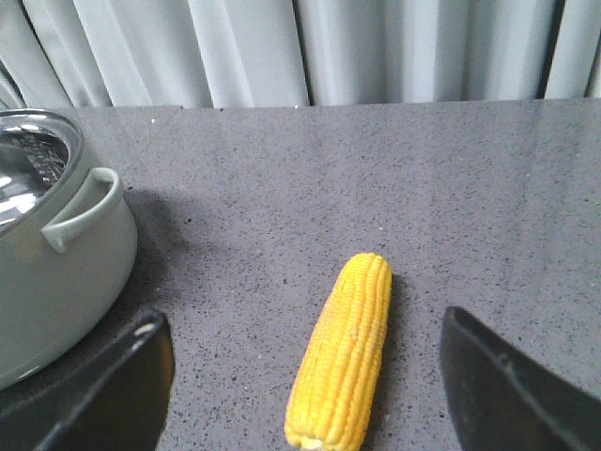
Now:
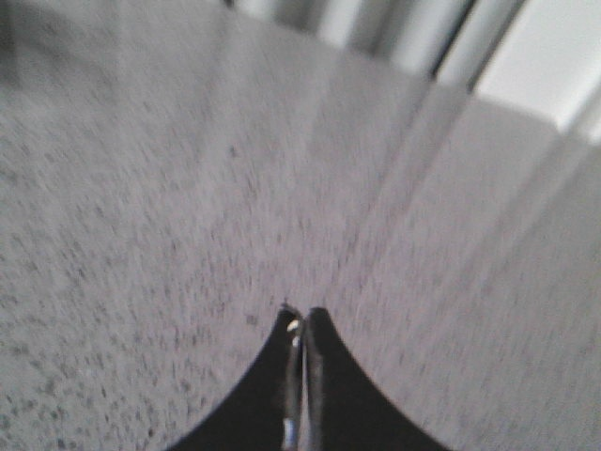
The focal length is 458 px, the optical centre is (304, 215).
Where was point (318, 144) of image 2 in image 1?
[446, 263]
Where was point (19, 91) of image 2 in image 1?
[194, 312]
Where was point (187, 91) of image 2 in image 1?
[313, 248]
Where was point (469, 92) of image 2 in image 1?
[593, 101]
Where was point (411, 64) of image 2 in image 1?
[516, 91]
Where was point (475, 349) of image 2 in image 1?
out of view
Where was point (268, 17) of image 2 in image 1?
[356, 102]
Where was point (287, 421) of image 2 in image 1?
on the gripper
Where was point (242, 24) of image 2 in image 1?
[336, 127]
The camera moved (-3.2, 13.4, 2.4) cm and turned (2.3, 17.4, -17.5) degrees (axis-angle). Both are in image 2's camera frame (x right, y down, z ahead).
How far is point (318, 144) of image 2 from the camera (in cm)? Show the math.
Same point in image 1: (446, 263)
Lens distortion: small
With the camera's turn undone = (446, 263) rotated by (-2.3, -17.4, 17.5) degrees = (282, 298)
Disparity in y = 298 − 144 = 154 px
Pixels from centre = 298 − 215 = 83 px
Depth = (focal length × move down − pixels from centre × move ahead) ÷ disparity = (458 × 13.4 − 83 × 2.4) ÷ 154 = (6137.2 − 199.2) ÷ 154 = 5938 ÷ 154 = 38.6 cm
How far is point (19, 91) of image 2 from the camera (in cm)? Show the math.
Same point in image 1: (194, 312)
Lens distortion: small
With the camera's turn undone = (194, 312) rotated by (-2.3, -17.4, 17.5) degrees = (-3, 280)
Disparity in y = 280 − 91 = 189 px
Pixels from centre = 280 − 215 = 65 px
Depth = (focal length × move down − pixels from centre × move ahead) ÷ disparity = (458 × 13.4 − 65 × 2.4) ÷ 189 = (6137.2 − 156) ÷ 189 = 5981.2 ÷ 189 = 31.6 cm
